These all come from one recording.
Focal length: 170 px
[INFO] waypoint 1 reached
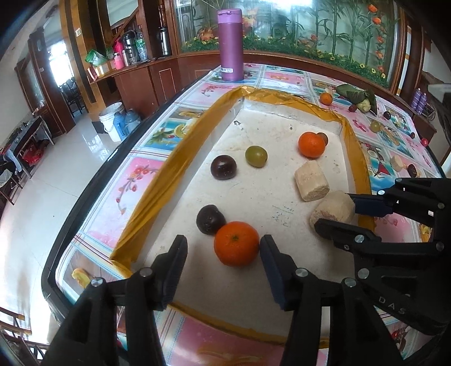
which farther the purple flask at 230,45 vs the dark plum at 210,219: the purple flask
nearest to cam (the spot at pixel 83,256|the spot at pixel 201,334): the spot at pixel 201,334
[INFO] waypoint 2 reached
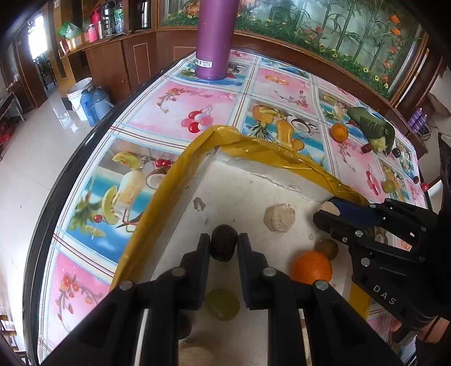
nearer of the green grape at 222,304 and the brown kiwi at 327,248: the green grape
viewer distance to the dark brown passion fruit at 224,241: 4.4 in
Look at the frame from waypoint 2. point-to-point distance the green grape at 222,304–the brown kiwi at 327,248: 3.9 in
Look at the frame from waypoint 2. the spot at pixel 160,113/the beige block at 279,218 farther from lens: the spot at pixel 160,113
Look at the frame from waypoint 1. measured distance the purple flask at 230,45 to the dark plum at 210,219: 17.0 in
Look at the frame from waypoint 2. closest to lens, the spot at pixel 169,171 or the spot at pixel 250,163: the spot at pixel 169,171
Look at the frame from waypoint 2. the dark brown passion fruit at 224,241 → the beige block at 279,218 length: 2.1 in
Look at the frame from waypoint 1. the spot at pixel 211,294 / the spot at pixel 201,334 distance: 1.4 in
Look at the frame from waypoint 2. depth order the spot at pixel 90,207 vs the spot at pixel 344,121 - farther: the spot at pixel 344,121
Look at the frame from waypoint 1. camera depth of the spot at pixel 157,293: 2.6 in
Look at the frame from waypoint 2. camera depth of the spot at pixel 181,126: 7.9 in
